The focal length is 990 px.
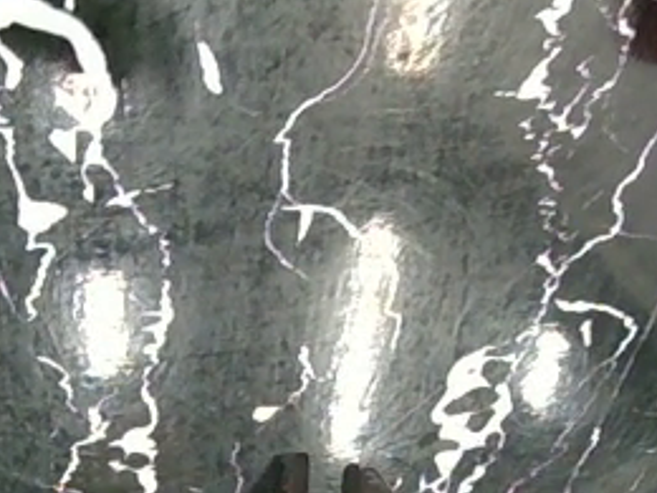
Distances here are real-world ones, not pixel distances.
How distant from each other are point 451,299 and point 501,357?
3.4cm

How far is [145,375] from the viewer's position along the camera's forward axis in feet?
0.69

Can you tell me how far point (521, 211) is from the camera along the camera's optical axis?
0.726ft

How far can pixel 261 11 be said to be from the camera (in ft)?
0.54

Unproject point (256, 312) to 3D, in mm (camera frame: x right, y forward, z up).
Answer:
(-15, 210, -14)

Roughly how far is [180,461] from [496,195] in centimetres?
9.7

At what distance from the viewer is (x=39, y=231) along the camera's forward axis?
17.7 centimetres

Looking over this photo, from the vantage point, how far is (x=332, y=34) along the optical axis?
17.3cm

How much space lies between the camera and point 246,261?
7.88 inches

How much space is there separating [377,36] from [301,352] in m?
0.08

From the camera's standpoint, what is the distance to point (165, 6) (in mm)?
159

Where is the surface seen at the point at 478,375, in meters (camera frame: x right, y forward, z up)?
(0.040, 0.258, -0.034)

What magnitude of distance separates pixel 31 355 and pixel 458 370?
110 mm

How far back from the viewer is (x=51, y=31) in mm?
154

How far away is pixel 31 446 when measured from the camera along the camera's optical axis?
211mm

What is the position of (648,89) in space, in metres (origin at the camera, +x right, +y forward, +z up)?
(0.067, 0.211, 0.033)

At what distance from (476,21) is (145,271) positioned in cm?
7.8
